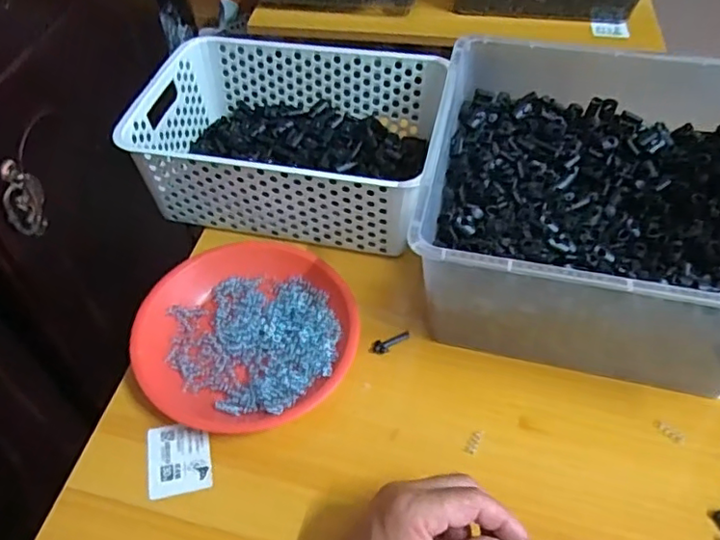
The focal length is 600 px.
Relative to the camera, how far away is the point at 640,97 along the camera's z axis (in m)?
0.610

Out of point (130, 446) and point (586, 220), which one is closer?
point (130, 446)

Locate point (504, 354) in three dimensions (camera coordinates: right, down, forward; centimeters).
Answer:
(12.4, 7.3, 52.8)

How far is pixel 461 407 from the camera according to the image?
0.499 meters

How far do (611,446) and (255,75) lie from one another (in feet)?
1.722

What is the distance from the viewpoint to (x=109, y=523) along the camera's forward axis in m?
0.437

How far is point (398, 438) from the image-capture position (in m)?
0.487

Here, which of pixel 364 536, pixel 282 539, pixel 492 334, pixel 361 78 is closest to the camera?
pixel 364 536

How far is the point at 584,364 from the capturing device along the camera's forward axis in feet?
1.684

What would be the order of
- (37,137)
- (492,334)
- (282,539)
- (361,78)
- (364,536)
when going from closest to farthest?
(364,536)
(282,539)
(492,334)
(37,137)
(361,78)

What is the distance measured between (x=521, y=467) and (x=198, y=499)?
0.252 meters

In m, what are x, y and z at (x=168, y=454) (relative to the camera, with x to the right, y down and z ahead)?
(-0.154, 0.148, 0.472)

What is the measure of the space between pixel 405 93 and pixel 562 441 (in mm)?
390

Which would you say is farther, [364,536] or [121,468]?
[121,468]

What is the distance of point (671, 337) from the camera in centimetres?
47.2

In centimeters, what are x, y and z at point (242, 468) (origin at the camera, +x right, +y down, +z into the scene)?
(-9.3, 15.7, 47.0)

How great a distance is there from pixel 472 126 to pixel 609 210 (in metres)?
0.156

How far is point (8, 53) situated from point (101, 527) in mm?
405

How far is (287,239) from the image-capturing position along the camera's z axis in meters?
0.611

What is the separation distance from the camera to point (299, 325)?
20.85 inches

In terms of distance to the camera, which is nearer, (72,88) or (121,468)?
(121,468)

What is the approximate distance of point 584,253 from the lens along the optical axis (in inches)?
21.44

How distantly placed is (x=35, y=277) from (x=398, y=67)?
1.477 feet
